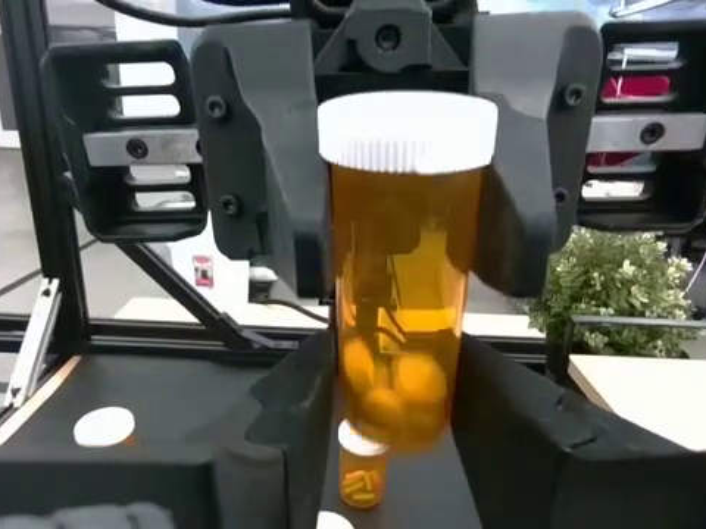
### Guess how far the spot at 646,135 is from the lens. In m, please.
Around 0.128 m.

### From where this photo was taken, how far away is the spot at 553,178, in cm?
The depth is 11.5 cm.

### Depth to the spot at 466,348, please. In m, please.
It's roughly 0.094 m from the lens.

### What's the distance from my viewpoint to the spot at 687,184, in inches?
It's about 5.2 in away.

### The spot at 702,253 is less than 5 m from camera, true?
Yes

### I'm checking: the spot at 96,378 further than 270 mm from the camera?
Yes

